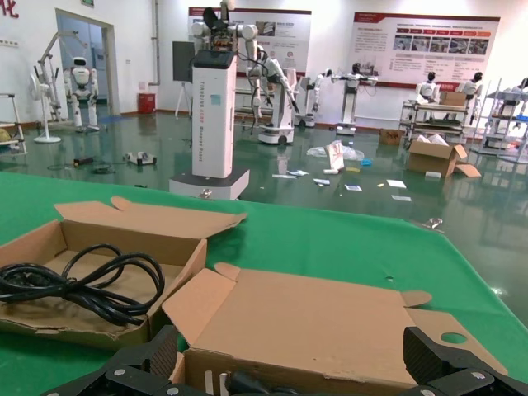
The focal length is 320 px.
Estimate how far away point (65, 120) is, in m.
5.509
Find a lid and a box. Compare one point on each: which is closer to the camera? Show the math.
Lid: pixel (153, 219), depth ≈ 63.3 cm
Box: pixel (166, 233), depth ≈ 50.9 cm
Depths: 50.9 < 63.3
Answer: box
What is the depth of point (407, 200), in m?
3.357
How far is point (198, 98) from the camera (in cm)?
248.1
